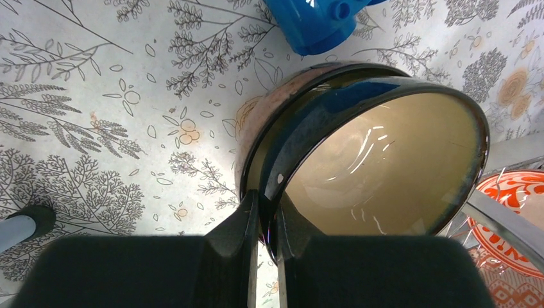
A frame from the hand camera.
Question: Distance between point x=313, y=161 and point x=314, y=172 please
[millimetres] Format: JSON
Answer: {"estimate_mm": 8}

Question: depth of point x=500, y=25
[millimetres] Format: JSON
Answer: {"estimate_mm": 245}

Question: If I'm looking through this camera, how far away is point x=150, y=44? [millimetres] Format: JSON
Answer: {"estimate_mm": 152}

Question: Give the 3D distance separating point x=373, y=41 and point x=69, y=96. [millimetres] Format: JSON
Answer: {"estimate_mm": 201}

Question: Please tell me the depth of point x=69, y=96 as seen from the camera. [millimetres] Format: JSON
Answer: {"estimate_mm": 150}

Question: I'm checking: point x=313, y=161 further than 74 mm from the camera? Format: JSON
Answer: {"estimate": true}

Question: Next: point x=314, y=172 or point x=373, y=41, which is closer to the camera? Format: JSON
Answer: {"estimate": "point x=314, y=172"}

